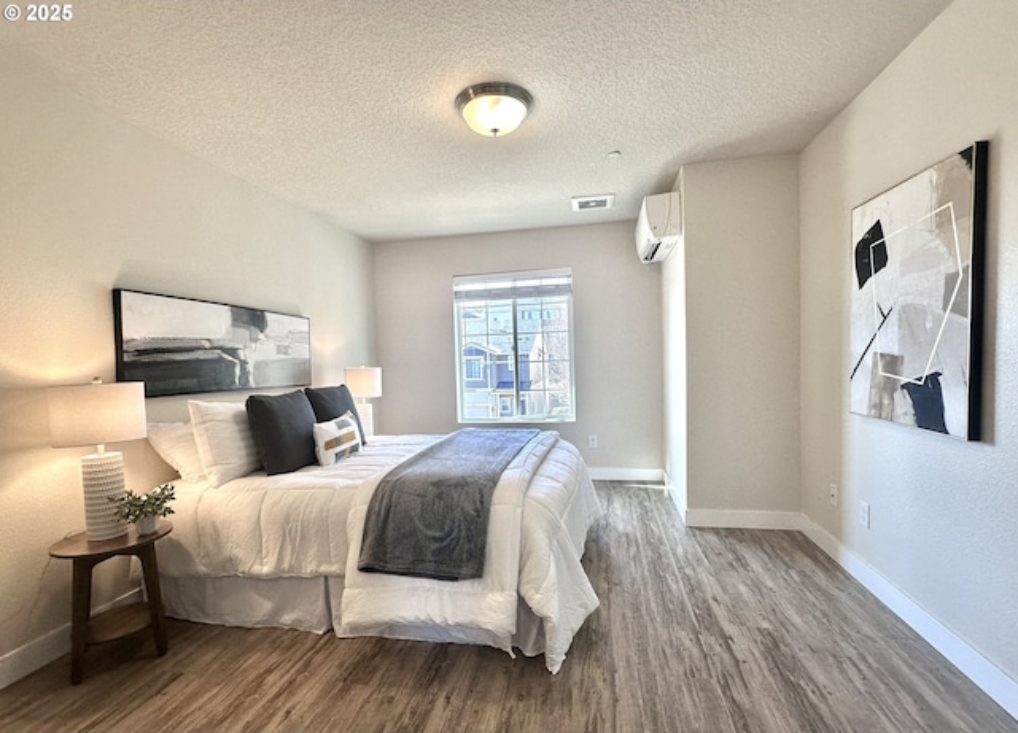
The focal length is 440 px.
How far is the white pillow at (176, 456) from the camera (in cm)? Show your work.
Opposite edges: (170, 422), (185, 481)
Real size ≈ 31.7 cm
Size in the image = sqrt((185 - 170)^2 + (481 - 422)^2) = 61 px
Depth = focal length * real size / size in the image = 440 * 31.7 / 61 = 228.7 cm
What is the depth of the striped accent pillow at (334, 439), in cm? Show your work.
Opposite edges: (315, 447), (360, 431)
Real size ≈ 28.8 cm
Size in the image = sqrt((360 - 315)^2 + (447 - 431)^2) = 48 px
Depth = focal length * real size / size in the image = 440 * 28.8 / 48 = 264.0 cm
